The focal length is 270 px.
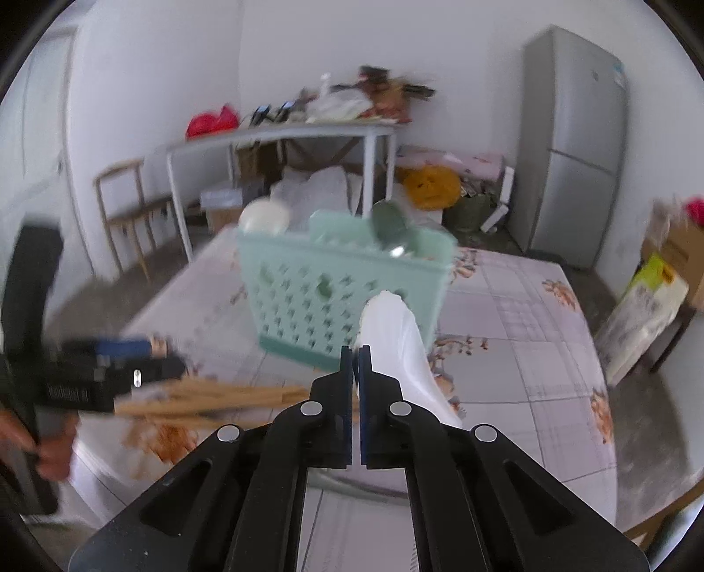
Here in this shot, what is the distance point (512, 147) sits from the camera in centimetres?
159.3

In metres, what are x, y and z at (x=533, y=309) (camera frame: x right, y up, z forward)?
(0.267, -0.031, 0.356)

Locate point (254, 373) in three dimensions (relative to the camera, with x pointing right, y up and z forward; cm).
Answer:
(-11.0, -8.7, 25.6)

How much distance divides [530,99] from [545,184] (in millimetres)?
685

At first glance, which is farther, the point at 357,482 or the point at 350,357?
the point at 357,482

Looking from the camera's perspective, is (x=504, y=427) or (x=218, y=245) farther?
(x=218, y=245)

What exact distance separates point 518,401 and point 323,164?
1783mm

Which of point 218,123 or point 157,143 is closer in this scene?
point 218,123

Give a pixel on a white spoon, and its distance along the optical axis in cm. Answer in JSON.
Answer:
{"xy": [398, 347], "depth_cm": 13.3}

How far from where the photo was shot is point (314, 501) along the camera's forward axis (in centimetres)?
15.4

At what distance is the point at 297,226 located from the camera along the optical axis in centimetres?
149.9

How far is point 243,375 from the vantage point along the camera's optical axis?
25.2 cm

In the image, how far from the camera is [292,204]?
140.6 cm

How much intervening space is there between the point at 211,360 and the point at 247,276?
4.60 inches

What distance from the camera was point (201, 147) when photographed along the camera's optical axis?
96.3 cm

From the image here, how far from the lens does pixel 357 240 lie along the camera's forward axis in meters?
0.247

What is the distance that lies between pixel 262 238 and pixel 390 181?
4.267 feet

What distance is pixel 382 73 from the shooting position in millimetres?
1336
